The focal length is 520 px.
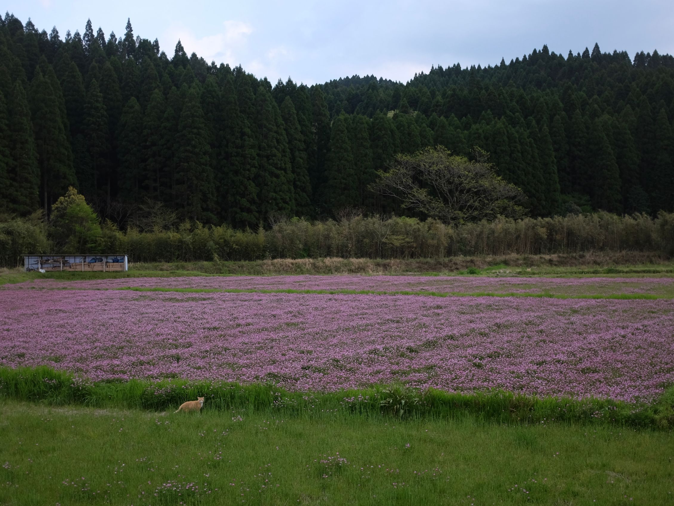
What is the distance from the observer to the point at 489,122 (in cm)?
7032

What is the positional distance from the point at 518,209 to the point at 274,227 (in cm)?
2765

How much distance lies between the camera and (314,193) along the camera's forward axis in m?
64.7

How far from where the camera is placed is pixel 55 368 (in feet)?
31.0

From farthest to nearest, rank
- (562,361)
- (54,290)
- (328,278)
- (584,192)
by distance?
(584,192) > (328,278) > (54,290) > (562,361)

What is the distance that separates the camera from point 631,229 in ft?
126

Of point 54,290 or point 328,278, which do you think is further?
point 328,278

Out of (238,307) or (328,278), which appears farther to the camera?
(328,278)

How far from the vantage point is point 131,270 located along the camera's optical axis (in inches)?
1283

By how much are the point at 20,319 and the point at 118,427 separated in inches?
427

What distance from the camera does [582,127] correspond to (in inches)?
2787

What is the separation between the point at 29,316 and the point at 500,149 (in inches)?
2268

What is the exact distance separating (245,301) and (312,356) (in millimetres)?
9235

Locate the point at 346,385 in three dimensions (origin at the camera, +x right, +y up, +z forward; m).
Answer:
(0.15, -2.06, 8.12)

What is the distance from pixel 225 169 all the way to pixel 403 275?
108ft

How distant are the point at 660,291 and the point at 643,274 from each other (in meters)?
9.42

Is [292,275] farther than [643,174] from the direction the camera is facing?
No

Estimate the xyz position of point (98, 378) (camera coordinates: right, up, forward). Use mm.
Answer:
(-3994, -2109, 8807)

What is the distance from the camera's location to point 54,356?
34.6 feet

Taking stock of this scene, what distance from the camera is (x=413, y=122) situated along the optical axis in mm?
65014

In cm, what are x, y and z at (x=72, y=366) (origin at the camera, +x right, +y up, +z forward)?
(-488, -209, 970)

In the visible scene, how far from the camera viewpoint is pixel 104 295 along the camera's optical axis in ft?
68.8

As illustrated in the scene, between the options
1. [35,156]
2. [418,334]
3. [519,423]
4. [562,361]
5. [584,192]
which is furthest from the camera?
[584,192]
